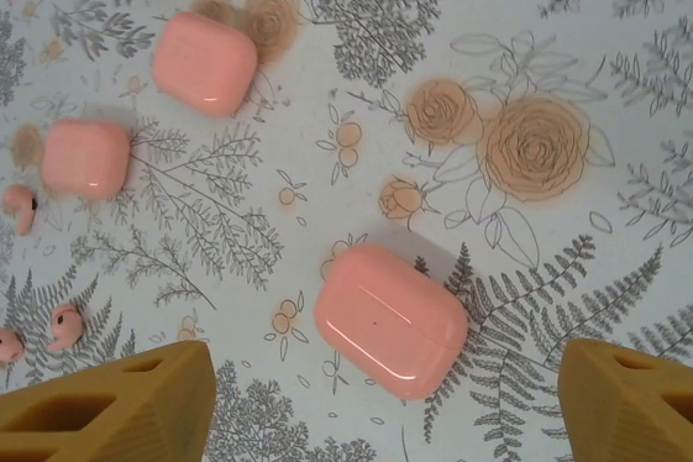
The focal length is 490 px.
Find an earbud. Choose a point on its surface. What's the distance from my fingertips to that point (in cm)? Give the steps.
Where the fingertips would meet: pixel (387, 365), depth ≈ 9.4 cm
Earbud: pixel (19, 198), depth ≈ 30.9 cm
Forward = object depth − fingertip depth = 30.9 − 9.4 = 21.5 cm
Right of the fingertips ≈ -23.5 cm
Down from the fingertips ≈ -2.8 cm
Total distance = √(forward² + right² + down²) = √(21.5² + (-23.5)² + (-2.8)²) = 32.0 cm
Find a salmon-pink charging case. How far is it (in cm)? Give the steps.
Position in the image: (384, 315)
Edges: (326, 280), (452, 363)
Span in pixels = √((452 − 326)² + (363 − 280)²) = 151 px
Real span ≈ 5.7 cm
Depth = focal length × real span ÷ span in pixels = 490 × 5.7 ÷ 151 = 18.5 cm
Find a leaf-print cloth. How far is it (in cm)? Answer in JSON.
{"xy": [515, 90], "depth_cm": 18.8}
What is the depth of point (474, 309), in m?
0.186
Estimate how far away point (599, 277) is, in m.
0.169
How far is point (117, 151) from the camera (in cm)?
26.7
